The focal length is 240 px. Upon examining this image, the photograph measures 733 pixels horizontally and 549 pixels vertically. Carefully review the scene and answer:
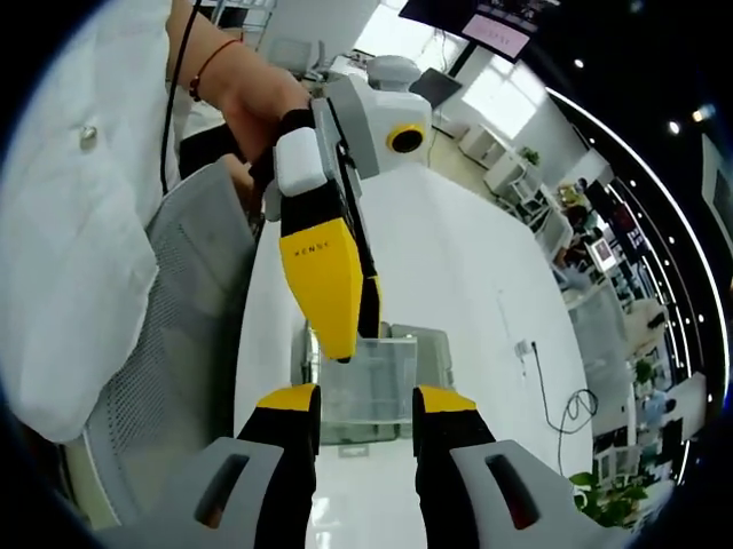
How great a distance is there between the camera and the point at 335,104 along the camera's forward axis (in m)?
0.117

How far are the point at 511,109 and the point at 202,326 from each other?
584.0 cm

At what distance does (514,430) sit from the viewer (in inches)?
14.91

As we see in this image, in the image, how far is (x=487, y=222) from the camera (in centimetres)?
81.1

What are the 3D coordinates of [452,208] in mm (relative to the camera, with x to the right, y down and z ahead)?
(276, -229, 725)

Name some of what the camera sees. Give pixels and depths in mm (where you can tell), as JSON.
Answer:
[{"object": "grey mesh chair", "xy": [184, 344]}, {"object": "divider", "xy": [372, 371]}, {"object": "box", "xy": [438, 349], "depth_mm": 376}]

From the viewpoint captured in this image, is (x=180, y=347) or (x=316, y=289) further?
(x=180, y=347)

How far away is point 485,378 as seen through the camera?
16.55 inches

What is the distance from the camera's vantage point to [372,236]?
0.487m

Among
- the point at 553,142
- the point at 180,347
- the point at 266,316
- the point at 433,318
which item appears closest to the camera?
the point at 180,347

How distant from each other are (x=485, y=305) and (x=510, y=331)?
0.107 m

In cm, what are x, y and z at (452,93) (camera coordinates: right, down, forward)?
(28.8, -62.8, 59.8)

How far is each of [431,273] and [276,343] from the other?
1.126 feet

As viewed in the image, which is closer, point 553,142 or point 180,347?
point 180,347

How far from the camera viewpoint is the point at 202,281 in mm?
246

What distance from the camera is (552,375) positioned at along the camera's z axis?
1.754ft

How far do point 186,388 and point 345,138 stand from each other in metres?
0.276

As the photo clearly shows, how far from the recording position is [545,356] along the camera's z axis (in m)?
0.562
